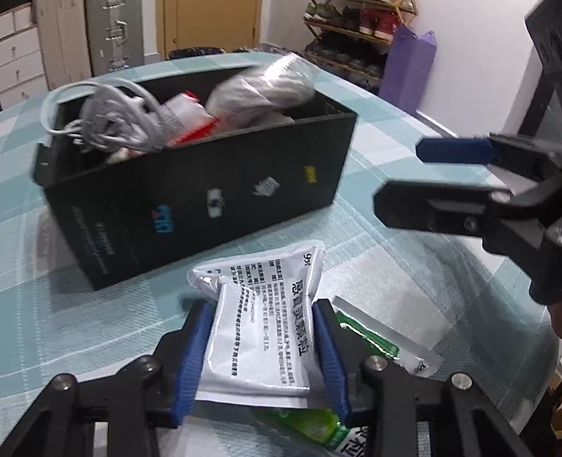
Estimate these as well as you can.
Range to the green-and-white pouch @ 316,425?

I'd estimate 10.2 cm.

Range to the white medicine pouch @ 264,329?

I'd estimate 11.4 cm.

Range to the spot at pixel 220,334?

I'd estimate 10.6 cm.

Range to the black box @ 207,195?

I'd estimate 14.5 cm.

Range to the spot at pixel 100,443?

I'd estimate 8.1 cm.

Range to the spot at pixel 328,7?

I'd estimate 138.7 cm.

